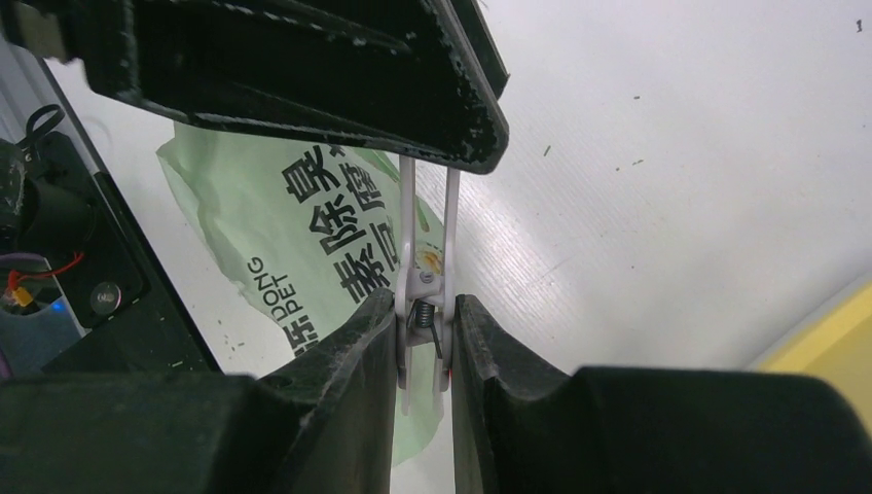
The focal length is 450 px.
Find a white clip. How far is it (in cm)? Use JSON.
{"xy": [425, 287], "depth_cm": 13.3}
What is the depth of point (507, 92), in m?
0.40
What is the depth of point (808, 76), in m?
0.37
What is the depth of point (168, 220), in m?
0.42
